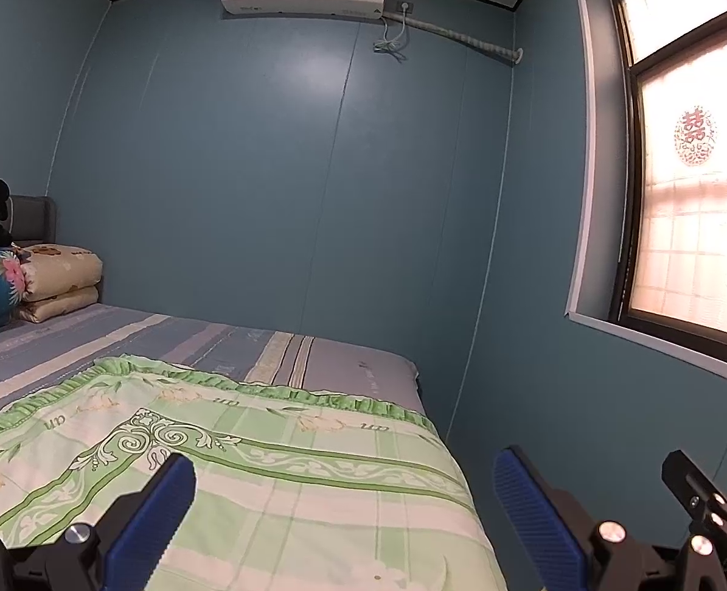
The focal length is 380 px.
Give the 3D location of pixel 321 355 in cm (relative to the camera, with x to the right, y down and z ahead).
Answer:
(-17.0, 24.3, 149.5)

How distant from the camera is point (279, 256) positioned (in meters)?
1.793

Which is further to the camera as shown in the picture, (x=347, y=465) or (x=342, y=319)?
(x=342, y=319)

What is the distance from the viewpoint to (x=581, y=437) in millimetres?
782

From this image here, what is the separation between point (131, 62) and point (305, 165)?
56.88 inches

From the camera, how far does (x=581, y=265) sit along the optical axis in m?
0.982

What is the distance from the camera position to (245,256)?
179.1 centimetres

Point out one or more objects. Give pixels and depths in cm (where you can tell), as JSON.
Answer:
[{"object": "window", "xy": [720, 192]}, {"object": "green floral bedspread", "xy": [282, 513], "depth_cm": 47.5}]

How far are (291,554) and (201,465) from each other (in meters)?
0.247

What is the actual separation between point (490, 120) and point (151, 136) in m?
1.824

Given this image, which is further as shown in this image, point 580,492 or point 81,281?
point 81,281

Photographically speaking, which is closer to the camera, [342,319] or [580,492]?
[580,492]

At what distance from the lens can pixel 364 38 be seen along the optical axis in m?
1.696

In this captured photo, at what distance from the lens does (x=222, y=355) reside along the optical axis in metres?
1.294

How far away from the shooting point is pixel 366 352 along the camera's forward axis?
1717 millimetres

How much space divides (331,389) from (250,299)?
2.877 ft

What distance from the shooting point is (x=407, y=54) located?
5.594ft

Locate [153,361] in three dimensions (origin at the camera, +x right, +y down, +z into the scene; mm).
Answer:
(-677, 196, 1054)
